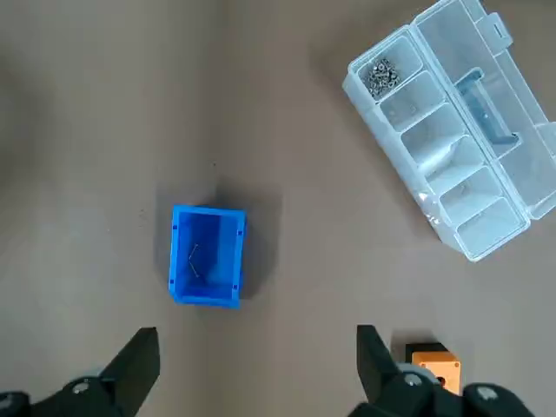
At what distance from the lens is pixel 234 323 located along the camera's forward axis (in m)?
0.63

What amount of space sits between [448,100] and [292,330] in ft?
1.53

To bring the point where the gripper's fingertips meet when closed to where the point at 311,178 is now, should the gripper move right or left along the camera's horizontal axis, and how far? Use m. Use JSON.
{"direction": "right", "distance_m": 0.066}

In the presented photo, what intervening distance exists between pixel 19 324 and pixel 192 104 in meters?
0.52

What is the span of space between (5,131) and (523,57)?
90.8 cm

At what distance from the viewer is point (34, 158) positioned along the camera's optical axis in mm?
591

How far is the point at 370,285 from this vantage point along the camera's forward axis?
2.027 feet

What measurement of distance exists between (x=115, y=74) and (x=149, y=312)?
1.408ft

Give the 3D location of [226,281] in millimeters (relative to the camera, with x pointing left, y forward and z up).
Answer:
(96, 614, -130)

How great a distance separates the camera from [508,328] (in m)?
0.63

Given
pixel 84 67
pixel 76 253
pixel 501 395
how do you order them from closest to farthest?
pixel 501 395
pixel 84 67
pixel 76 253

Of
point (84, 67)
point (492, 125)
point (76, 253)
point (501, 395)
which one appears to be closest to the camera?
point (501, 395)

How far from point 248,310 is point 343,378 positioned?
225mm

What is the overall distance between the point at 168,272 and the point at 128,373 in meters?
0.53

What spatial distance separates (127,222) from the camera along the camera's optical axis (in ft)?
1.98

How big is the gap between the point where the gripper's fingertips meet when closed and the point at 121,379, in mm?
64

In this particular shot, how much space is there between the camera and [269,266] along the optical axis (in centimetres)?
61.3

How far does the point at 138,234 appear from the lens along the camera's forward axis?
60.7 centimetres

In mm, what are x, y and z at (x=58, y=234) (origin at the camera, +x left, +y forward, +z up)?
(401, 607, -45)

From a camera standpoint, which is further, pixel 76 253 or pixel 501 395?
pixel 76 253

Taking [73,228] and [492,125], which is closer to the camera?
[492,125]

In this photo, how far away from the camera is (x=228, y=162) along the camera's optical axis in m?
0.59

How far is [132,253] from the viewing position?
2.004ft

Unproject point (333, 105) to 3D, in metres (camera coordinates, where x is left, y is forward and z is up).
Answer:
(-0.093, 0.581, 0.181)

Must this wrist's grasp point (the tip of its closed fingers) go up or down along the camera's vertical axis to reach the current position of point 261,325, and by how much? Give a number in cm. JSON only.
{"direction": "down", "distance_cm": 16.0}

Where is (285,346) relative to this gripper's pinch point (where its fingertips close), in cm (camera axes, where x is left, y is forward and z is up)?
(-2.0, 47.5, -20.2)
